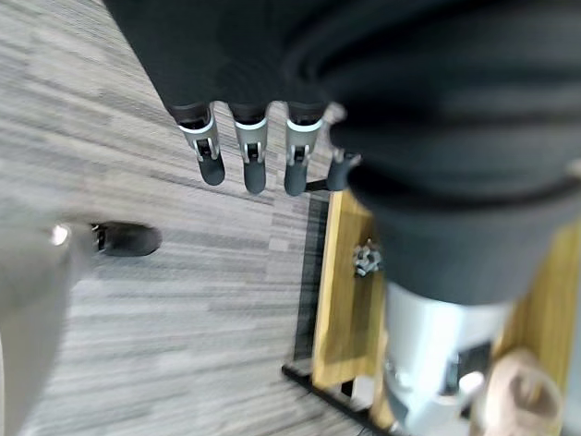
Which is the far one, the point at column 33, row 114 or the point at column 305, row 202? Seen from the camera, of the point at column 33, row 114 and the point at column 305, row 202 the further one is the point at column 305, row 202.
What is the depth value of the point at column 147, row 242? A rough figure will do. From the viewpoint of this photo, the point at column 147, row 242 is 581 millimeters away.
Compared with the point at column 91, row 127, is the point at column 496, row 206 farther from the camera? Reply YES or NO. NO
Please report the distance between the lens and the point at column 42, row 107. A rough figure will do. The camera is separated from the point at column 42, row 107 by 508 millimeters.
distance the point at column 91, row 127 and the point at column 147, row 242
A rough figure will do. In the real scene, the point at column 91, row 127 and the point at column 147, row 242 are separated by 229 millimeters, point to point.
